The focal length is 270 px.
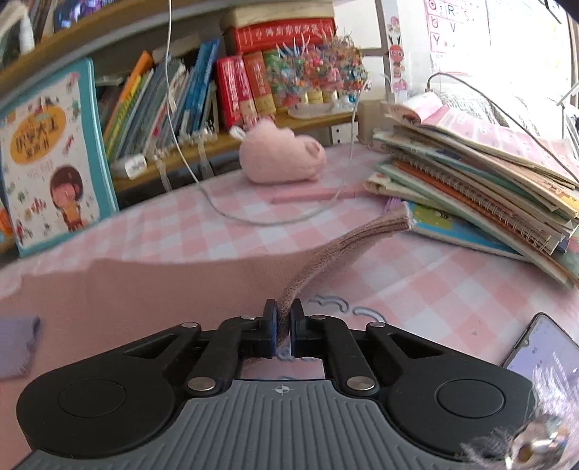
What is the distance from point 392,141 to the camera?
0.276 meters

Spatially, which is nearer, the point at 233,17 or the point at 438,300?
the point at 438,300

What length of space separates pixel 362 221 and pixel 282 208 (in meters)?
0.093

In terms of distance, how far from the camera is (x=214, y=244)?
271 mm

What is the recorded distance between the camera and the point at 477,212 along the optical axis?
0.693ft

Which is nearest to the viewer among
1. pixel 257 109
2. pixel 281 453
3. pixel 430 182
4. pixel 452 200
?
pixel 281 453

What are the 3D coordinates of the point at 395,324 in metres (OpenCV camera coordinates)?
(0.079, 0.057, 0.168)

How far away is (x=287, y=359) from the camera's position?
161 millimetres

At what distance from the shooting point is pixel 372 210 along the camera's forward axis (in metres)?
0.275

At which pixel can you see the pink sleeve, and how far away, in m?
(337, 253), 0.122 m

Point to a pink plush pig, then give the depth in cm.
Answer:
(282, 156), 32.0 cm

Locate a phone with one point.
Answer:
(543, 351)

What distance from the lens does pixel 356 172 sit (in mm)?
348

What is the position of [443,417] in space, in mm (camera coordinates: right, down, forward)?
(34, 36, 39)

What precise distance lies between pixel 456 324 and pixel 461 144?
175mm

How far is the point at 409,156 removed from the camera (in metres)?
0.283

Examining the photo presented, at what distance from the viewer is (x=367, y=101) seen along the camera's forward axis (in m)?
0.412

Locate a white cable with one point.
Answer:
[260, 223]

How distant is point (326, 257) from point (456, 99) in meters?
0.819

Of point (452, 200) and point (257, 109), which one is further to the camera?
point (257, 109)

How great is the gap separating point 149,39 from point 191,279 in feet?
1.677
